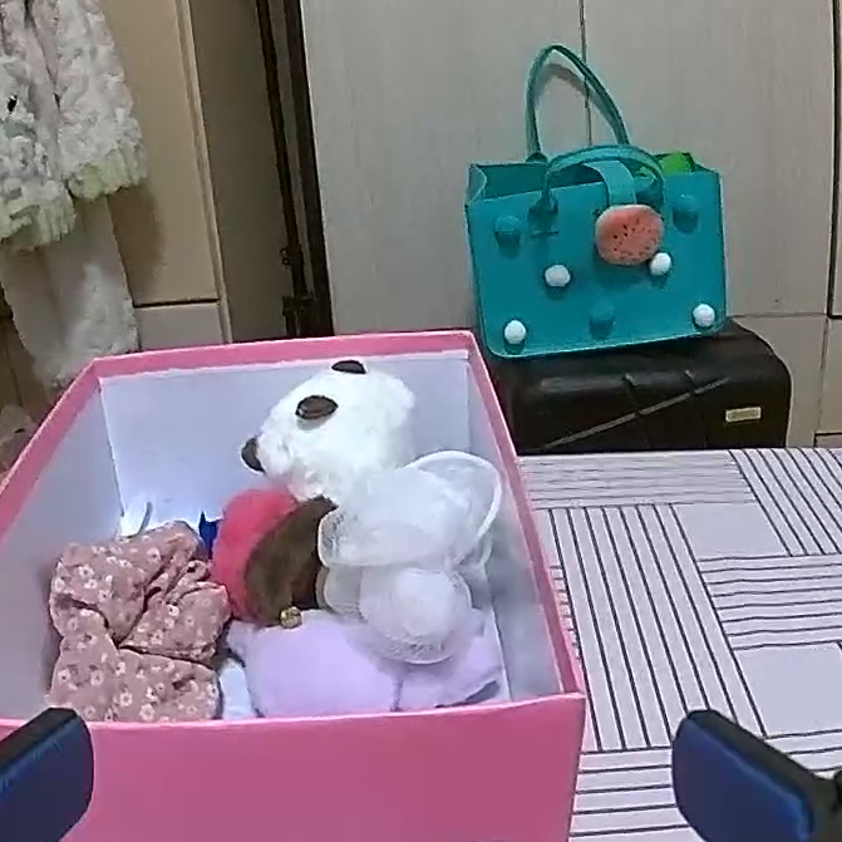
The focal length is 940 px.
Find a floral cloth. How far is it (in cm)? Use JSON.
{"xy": [136, 606], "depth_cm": 40.2}
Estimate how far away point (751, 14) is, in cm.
100.9
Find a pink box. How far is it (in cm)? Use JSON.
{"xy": [220, 838], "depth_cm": 25.1}
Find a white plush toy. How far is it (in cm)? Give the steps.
Position in the image: (338, 431)
Opposite edges: (270, 476), (408, 389)
Apparent size = √((408 - 270)² + (476 - 389)²) = 163 px
True size ≈ 7.8 cm
Depth = focal length · true size / apparent size = 940 · 7.8 / 163 = 45.0 cm
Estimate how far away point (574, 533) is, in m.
0.505
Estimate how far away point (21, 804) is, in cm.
11.6
